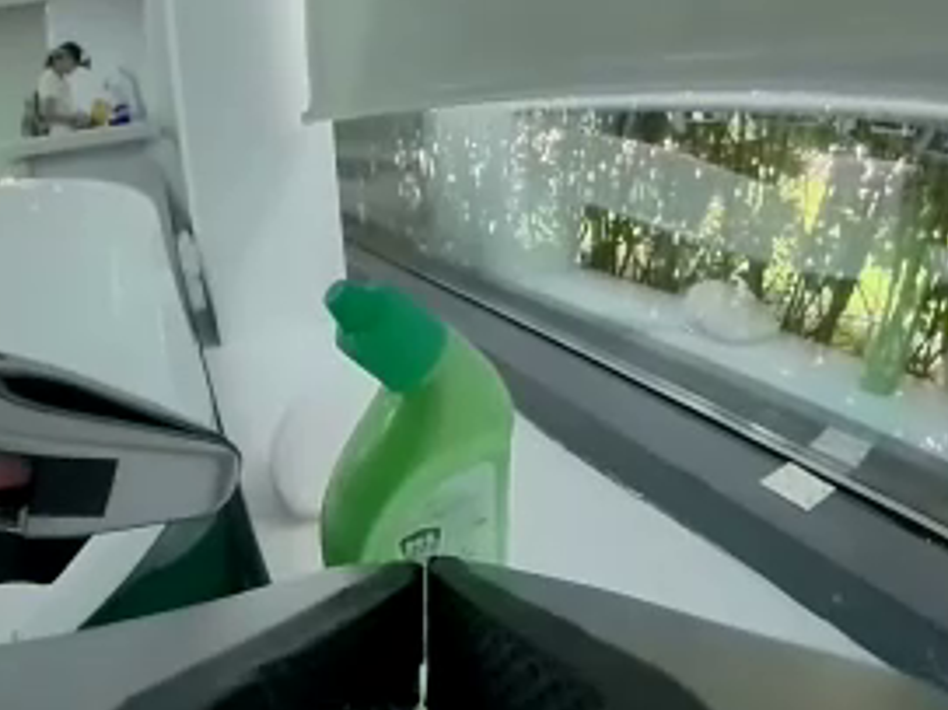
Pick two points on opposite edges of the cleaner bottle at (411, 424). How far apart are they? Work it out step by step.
Physical span ≈ 5.9 cm
Edges: (357, 423), (511, 428)
Apparent span = √((511 - 357)² + (428 - 423)²) = 154 px
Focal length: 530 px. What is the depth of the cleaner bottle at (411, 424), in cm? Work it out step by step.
Depth = focal length · physical span / apparent span = 530 · 5.9 / 154 = 20.3 cm
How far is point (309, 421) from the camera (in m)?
0.450
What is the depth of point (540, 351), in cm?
57.0
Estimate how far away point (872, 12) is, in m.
0.130
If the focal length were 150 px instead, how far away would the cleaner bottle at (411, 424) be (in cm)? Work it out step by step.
Depth = focal length · physical span / apparent span = 150 · 5.9 / 154 = 5.7 cm
